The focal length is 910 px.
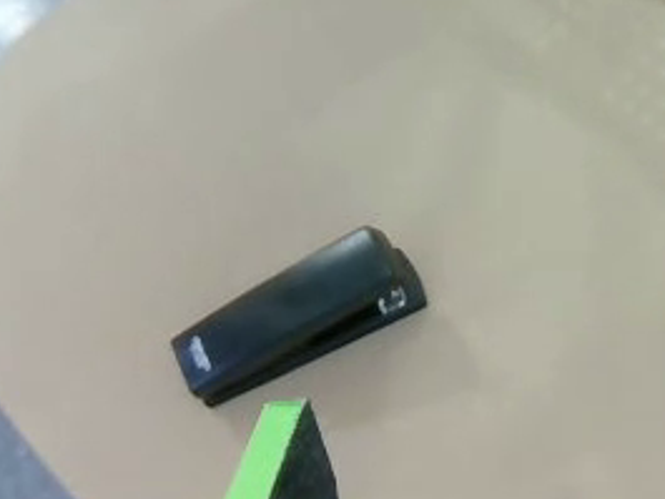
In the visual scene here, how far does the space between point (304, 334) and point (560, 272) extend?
0.132 m

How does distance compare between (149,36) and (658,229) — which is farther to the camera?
(149,36)

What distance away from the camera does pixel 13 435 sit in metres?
1.487

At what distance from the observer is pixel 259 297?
41.4 centimetres

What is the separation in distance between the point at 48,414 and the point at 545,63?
0.325 m

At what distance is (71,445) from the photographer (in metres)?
0.455

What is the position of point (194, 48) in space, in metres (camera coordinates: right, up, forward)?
(-0.081, 0.113, 0.515)

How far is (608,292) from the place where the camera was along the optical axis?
1.430ft

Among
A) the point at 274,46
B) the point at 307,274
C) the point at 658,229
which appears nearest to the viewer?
the point at 307,274

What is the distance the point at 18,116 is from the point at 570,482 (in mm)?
366

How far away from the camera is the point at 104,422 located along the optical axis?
0.456 meters

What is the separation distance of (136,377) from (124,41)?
0.197m

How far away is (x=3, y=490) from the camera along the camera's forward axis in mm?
1460

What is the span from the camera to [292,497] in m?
0.124

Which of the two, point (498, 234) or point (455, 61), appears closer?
point (498, 234)

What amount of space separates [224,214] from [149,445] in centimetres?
12.5

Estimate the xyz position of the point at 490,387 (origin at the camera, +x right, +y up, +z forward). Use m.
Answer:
(0.074, -0.067, 0.431)

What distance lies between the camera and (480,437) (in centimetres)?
42.5

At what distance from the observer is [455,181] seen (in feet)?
1.527

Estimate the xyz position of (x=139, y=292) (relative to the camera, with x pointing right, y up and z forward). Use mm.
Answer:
(-102, -23, 475)

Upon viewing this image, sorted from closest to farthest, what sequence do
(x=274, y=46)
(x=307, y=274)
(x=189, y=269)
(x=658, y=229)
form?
(x=307, y=274) → (x=658, y=229) → (x=189, y=269) → (x=274, y=46)

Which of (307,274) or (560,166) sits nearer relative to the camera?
(307,274)

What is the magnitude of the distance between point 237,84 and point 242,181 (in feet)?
0.194
